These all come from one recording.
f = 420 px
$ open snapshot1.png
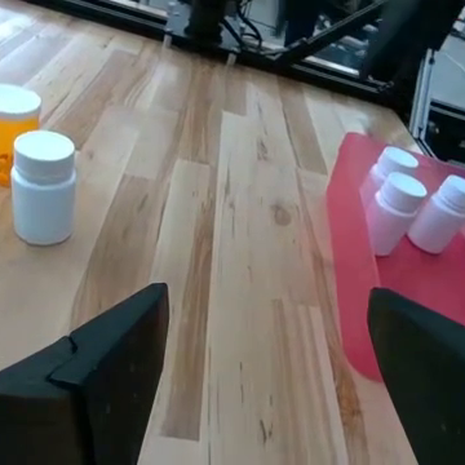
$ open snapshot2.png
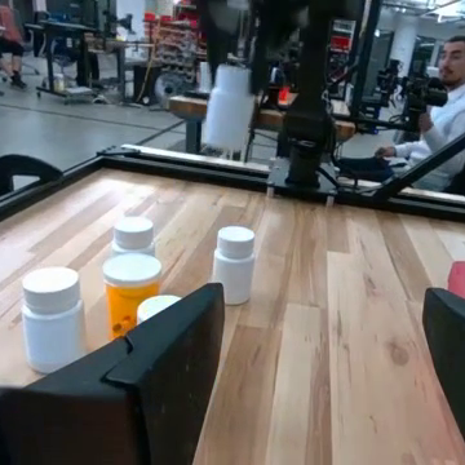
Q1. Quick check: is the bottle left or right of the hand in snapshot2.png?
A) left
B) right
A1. A

